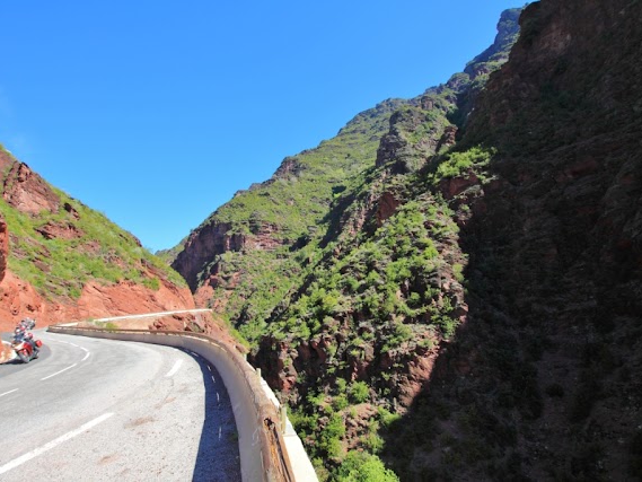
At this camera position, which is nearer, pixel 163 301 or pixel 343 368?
pixel 343 368

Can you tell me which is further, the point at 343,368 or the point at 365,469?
the point at 343,368

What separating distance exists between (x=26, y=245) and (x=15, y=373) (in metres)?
34.2

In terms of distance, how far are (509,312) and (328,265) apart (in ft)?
85.7

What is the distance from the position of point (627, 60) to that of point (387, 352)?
3032cm

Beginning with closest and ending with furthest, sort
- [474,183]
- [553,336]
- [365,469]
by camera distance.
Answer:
[365,469]
[553,336]
[474,183]

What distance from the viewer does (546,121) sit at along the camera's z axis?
34049 millimetres

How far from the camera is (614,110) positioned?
94.9ft

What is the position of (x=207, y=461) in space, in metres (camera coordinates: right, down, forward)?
(-1.60, 3.08, 5.18)

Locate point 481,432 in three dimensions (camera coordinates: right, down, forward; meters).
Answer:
(7.87, 9.45, 18.79)

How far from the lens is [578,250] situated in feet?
82.6

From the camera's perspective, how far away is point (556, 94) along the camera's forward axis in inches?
1461

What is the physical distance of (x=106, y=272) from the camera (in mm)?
45951

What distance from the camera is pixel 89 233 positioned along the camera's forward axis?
166 ft

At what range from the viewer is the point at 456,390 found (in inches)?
829

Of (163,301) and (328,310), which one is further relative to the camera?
(163,301)

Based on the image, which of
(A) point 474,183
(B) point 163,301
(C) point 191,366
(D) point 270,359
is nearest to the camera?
(C) point 191,366

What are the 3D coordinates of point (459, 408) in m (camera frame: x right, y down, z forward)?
(7.33, 8.85, 20.16)

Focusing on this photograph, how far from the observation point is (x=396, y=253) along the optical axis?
30781 mm

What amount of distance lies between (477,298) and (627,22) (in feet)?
92.6

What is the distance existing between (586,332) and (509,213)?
11299 mm

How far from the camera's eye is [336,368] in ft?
79.3

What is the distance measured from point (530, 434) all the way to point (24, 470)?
20.9 metres
